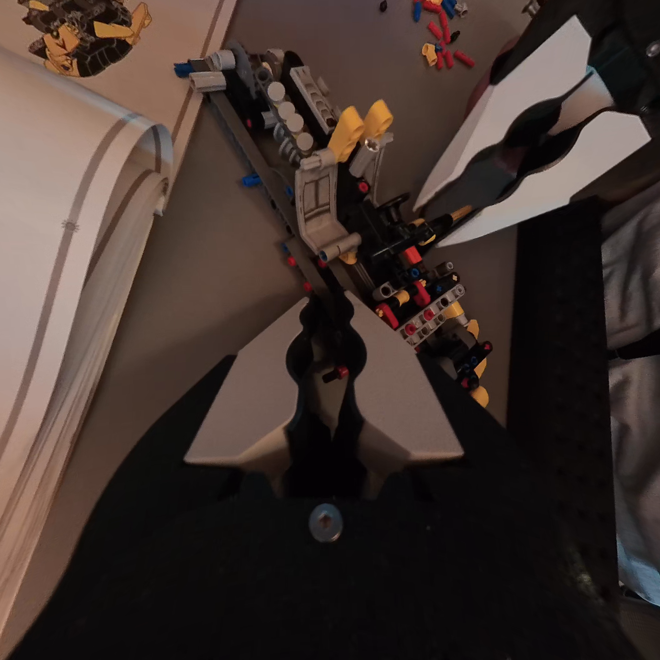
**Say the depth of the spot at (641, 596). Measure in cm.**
25.2 cm

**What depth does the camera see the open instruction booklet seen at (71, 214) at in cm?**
8.4 cm

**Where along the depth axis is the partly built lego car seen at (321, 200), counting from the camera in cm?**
13.4 cm

